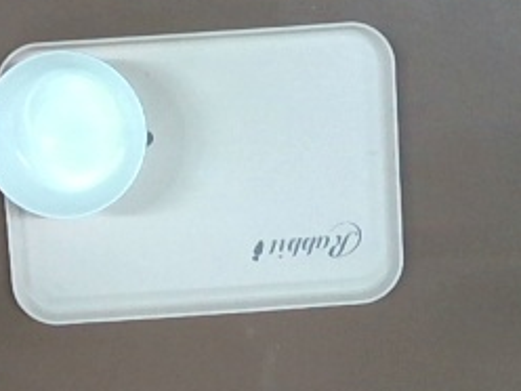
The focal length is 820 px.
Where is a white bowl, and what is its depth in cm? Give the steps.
Position in the image: (61, 118)
Edge pixels: (63, 51), (63, 217)
Apparent size = 217 − 51 = 166 px
Real size ≈ 12.1 cm
Distance from the camera = focal length × real size / apparent size = 820 × 12.1 / 166 = 59.8 cm
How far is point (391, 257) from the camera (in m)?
0.638
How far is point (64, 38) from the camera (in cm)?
62.6
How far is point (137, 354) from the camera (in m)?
0.645
